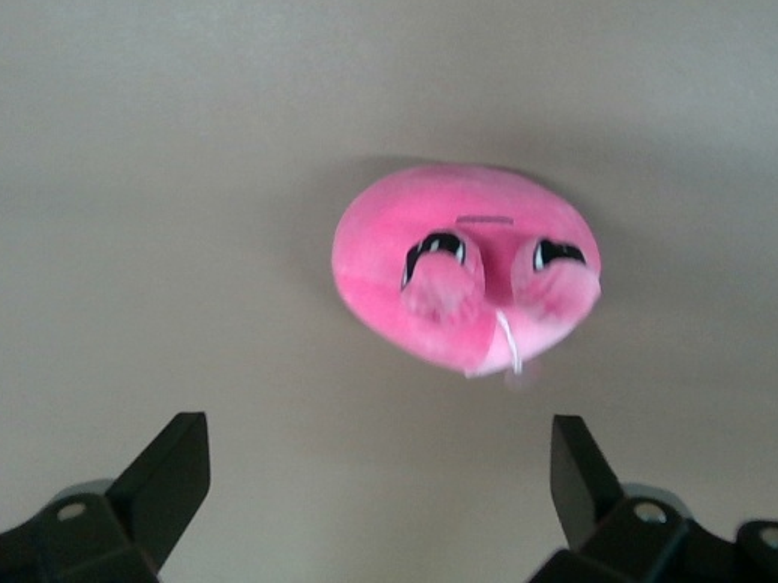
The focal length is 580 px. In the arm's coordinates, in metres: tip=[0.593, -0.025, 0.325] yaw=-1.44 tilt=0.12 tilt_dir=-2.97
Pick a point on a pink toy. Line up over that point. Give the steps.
Pink toy: pixel (466, 263)
Going straight down, the gripper lands at: (398, 259)
Error right in the picture ≈ 0.039 m
Error up in the picture ≈ 0.011 m
Picture right, in the arm's axes = (cos(yaw), sin(yaw)) = (cos(-1.44), sin(-1.44)) = (0.130, -0.991)
Picture up, in the arm's axes = (-sin(yaw), cos(yaw)) = (0.991, 0.130)
Move = error right * picture right + error up * picture up = 0.039 * (0.130, -0.991) + 0.011 * (0.991, 0.130) = (0.016, -0.037) m
New position = tip + move = (0.593, -0.025) + (0.016, -0.037) = (0.609, -0.062) m
Length of the move = sqrt(0.016^2 + (-0.037)^2) = 0.040 m
Lined up before the move (within 0.02 m)? 0.040 >= 0.02, so no
